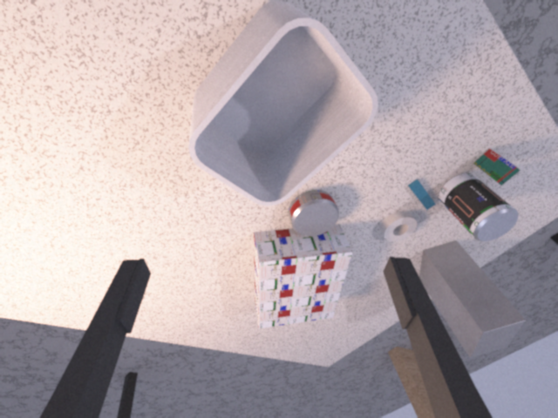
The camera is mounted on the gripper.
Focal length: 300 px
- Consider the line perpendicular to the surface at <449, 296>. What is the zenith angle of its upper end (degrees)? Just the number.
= 90
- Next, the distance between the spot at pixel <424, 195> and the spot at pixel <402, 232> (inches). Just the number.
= 3.5
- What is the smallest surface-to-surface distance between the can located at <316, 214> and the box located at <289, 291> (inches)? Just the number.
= 0.2
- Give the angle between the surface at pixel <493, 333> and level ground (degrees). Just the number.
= 1
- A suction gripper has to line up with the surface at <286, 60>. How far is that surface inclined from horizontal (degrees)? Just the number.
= 0
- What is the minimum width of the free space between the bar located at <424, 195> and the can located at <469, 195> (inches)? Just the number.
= 0.4
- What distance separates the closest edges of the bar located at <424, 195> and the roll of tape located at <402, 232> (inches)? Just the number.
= 1.1
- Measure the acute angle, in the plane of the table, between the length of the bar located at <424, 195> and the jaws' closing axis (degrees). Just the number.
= 47
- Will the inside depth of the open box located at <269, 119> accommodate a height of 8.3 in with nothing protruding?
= no
